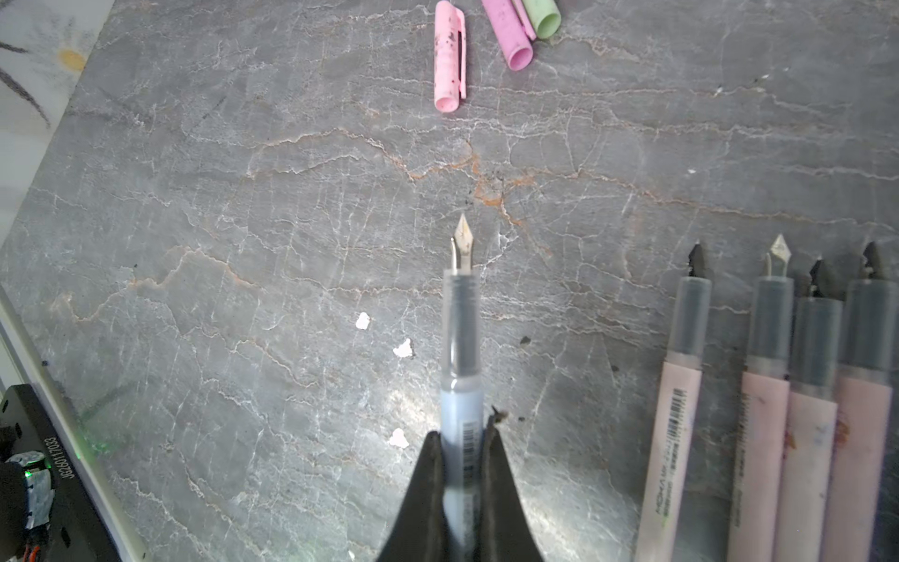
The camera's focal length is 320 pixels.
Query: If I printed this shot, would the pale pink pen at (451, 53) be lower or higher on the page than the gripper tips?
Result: higher
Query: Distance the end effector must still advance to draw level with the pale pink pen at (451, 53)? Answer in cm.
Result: 14.1 cm
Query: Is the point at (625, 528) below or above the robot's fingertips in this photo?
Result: below
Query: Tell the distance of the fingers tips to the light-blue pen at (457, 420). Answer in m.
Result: 0.018 m
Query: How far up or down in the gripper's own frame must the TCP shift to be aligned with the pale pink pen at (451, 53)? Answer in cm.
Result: up: 11.0 cm
